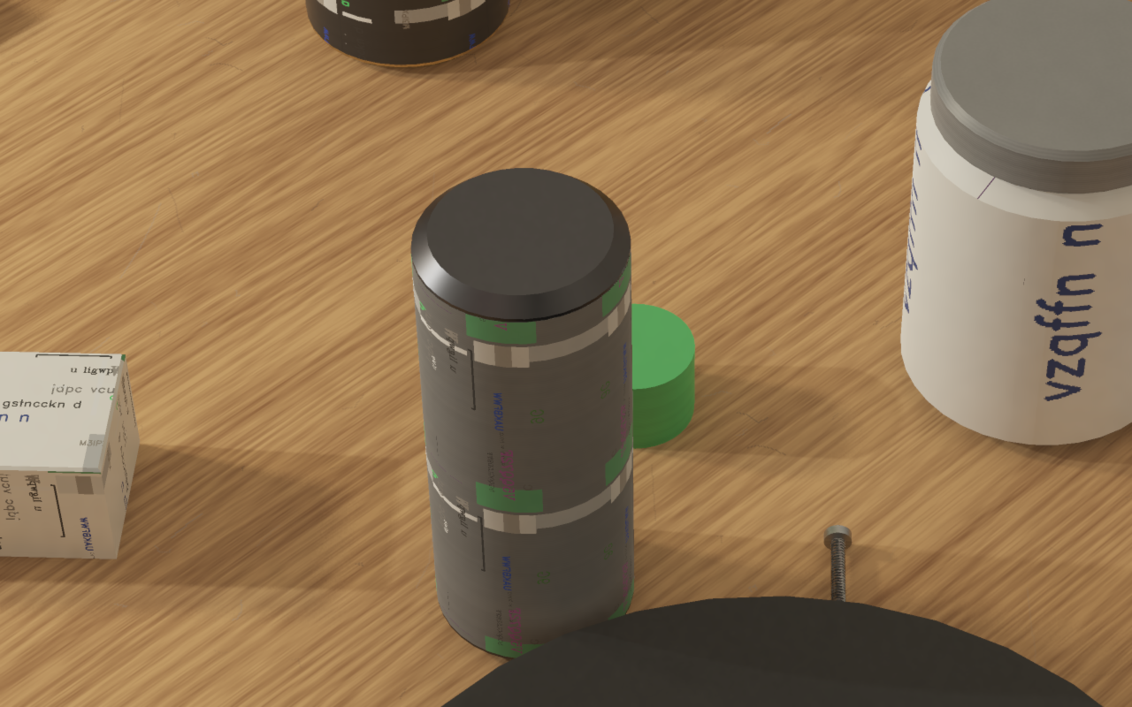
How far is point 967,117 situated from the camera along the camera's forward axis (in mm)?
837

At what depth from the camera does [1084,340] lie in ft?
2.850

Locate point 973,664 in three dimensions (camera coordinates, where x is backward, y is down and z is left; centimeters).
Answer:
(-82.7, 8.0, -10.4)

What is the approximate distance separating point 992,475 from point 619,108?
0.617 ft

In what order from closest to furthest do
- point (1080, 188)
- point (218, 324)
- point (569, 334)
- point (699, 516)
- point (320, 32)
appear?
point (569, 334)
point (1080, 188)
point (699, 516)
point (218, 324)
point (320, 32)

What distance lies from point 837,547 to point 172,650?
0.180m

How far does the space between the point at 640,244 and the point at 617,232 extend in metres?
0.192

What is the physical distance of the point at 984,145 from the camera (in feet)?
2.740

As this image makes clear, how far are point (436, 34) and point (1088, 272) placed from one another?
25.4cm

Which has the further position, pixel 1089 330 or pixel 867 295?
pixel 867 295

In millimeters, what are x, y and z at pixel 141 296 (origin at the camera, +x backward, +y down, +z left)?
(-955, -17, 126)

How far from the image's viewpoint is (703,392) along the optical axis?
922 millimetres

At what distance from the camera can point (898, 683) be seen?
828 mm

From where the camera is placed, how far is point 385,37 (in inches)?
39.88

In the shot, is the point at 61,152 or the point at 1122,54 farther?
the point at 61,152

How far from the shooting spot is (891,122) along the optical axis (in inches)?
39.50

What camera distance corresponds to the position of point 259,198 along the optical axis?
985mm

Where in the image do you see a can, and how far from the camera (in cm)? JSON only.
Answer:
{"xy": [526, 405], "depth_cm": 78.0}
